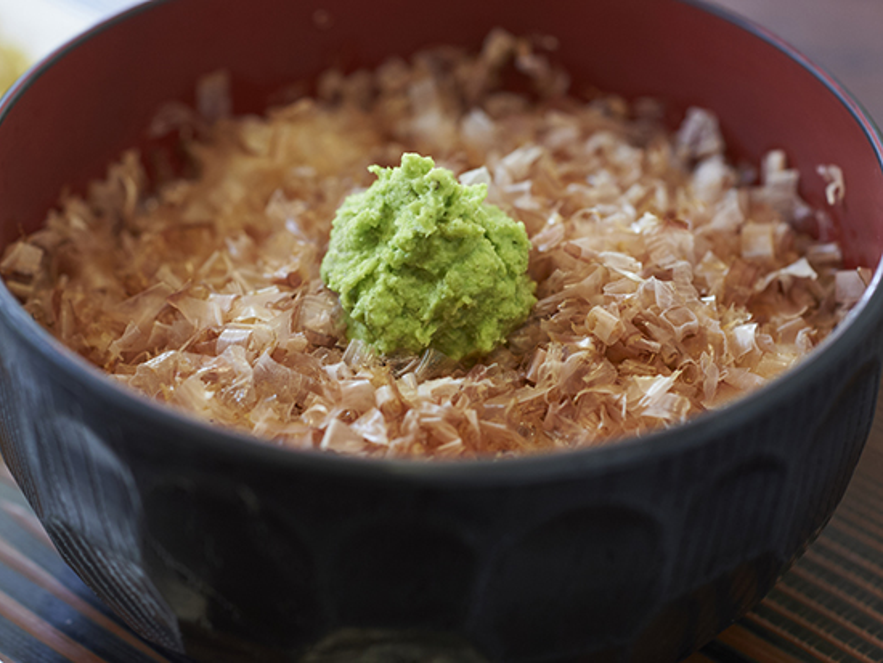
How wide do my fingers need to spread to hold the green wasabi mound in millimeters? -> 26
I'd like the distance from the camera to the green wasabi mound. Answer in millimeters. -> 166
